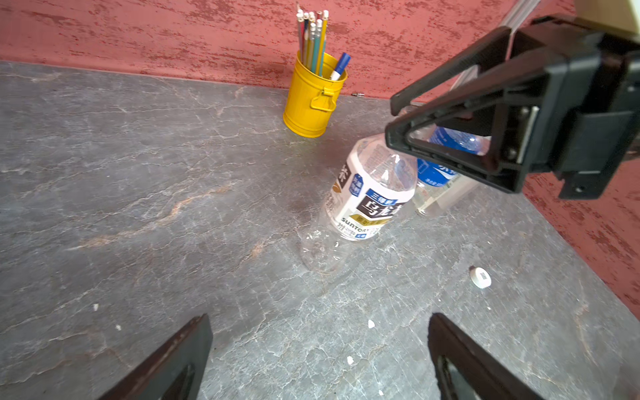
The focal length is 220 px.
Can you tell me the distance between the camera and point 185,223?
27.9 centimetres

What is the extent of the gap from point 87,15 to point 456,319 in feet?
2.297

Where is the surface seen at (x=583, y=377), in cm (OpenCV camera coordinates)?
(40.8, 25.8, 34.4)

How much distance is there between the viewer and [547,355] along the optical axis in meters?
0.345

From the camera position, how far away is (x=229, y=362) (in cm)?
21.9

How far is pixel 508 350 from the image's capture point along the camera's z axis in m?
0.329

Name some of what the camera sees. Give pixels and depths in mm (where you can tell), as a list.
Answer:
- white-labelled bottle [366, 201]: 184 mm
- yellow pencil cup [312, 100]: 384 mm
- blue-labelled bottle [436, 169]

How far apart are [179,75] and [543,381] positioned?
77.7 centimetres

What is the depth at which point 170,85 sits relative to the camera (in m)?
0.405

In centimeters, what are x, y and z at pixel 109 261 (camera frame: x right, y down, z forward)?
(-21.6, 6.1, 23.3)

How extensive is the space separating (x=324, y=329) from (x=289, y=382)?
0.060 meters

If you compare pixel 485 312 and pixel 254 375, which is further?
pixel 485 312

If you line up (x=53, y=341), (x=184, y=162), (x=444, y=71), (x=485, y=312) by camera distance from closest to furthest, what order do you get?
(x=444, y=71)
(x=53, y=341)
(x=184, y=162)
(x=485, y=312)

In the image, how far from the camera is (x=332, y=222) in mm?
221

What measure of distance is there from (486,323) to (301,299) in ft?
0.956

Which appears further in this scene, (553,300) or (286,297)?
(553,300)

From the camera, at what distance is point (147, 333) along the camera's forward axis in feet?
0.694

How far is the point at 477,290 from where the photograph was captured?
1.222ft
